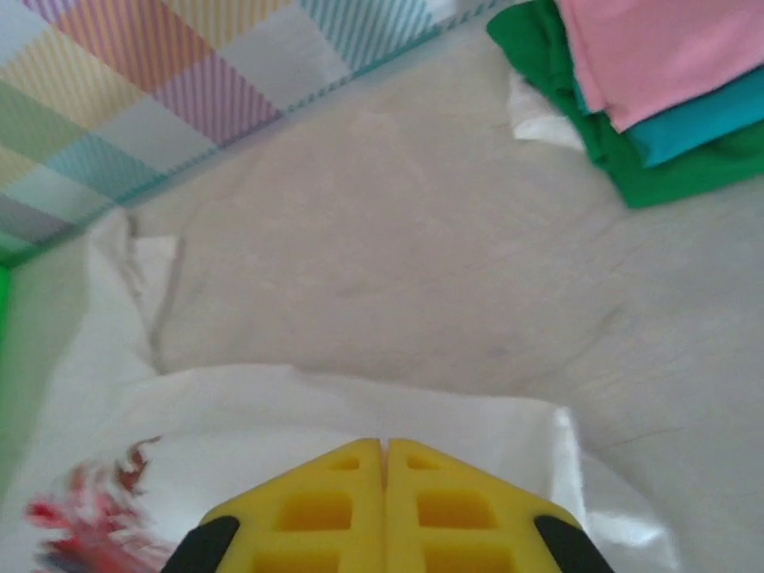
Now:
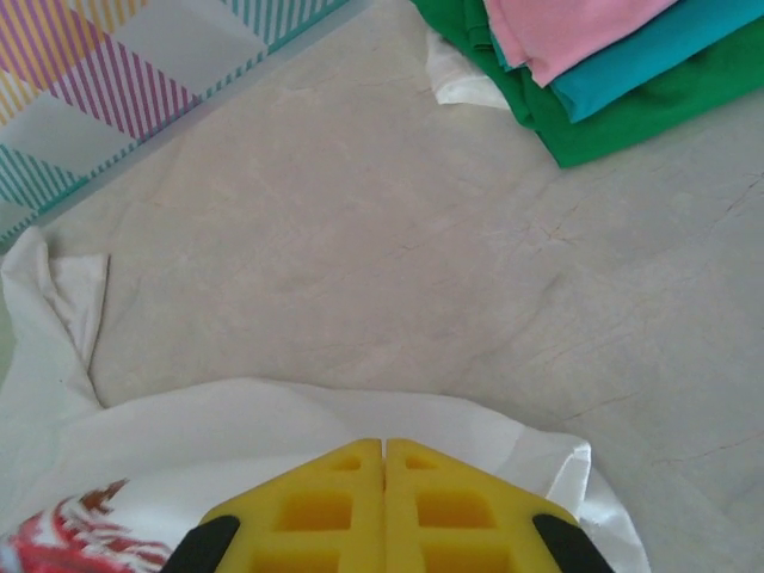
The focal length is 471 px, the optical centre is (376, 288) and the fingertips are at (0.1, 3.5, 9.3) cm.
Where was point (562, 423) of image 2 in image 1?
[612, 447]
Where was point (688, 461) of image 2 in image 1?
[736, 499]
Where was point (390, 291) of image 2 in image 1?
[450, 307]
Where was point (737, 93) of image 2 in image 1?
out of view
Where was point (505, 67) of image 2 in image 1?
[584, 111]
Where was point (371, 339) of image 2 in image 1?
[428, 350]
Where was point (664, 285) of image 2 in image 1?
[724, 327]
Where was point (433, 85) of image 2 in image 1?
[512, 121]
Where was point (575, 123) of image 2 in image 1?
[648, 168]
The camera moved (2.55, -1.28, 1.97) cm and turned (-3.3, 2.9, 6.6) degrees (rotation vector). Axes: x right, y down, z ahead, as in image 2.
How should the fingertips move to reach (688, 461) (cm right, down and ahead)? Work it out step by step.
Same point in image 1: (736, 499)
Lens distortion: small
Without the rotation = (736, 499) rotated by (3.3, -2.9, -6.6) degrees = (712, 422)
Shift in y = 422 − 461 = -39 px
Pixels from centre = 422 − 288 = 134 px
Depth = (focal length × move down − pixels from centre × move ahead) / shift = (471 × (-1.28) − 134 × 1.97) / (-39) = (-602.88 − 263.98) / (-39) = -866.86 / (-39) = 22.2 cm
Right of the camera ≈ 14.9 cm
Down from the camera ≈ 8.3 cm
From the fingertips = (right, down, depth) − fingertips = (14.9, 8.3, 22.2) − (0.1, 3.5, 9.3) = (14.8, 4.8, 12.9) cm
Between the fingers? no
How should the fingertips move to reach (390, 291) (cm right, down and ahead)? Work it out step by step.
Same point in image 1: (450, 307)
Lens distortion: small
Without the rotation = (450, 307) rotated by (3.3, -2.9, -6.6) degrees = (426, 273)
Shift in x = 426 − 390 = 36 px
Pixels from centre = 426 − 376 = 50 px
Depth = (focal length × move right − pixels from centre × move ahead) / shift = (471 × 2.55 − 50 × 1.97) / 36 = (1201.05 − 98.5) / 36 = 1102.55 / 36 = 30.6 cm
Right of the camera = (x − centre x) × depth / focal length = (390 − 376) × 30.6 / 471 = 0.9 cm
Down from the camera = (y − centre y) × depth / focal length = (291 − 288) × 30.6 / 471 = 0.2 cm
From the fingertips = (right, down, depth) − fingertips = (0.9, 0.2, 30.6) − (0.1, 3.5, 9.3) = (0.8, -3.3, 21.3) cm
Between the fingers? no
